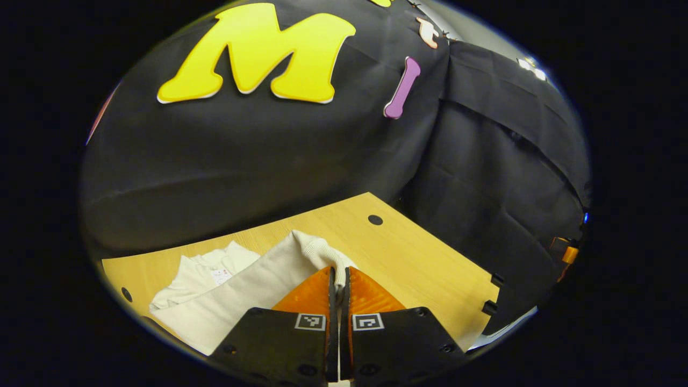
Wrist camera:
the table at [419, 263] to the surface at [214, 147] straight line - 0.59 metres
measured distance the surface at [214, 157] to the surface at [417, 248] - 0.60 metres
distance camera to the surface at [417, 248] - 0.49 metres
